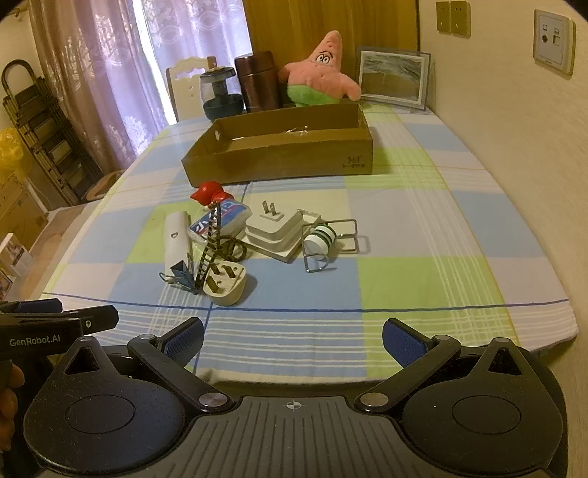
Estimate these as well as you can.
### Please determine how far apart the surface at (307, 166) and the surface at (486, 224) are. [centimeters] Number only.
29.9

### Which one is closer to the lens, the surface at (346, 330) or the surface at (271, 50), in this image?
surface at (346, 330)

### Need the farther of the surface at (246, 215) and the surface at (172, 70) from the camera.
surface at (172, 70)

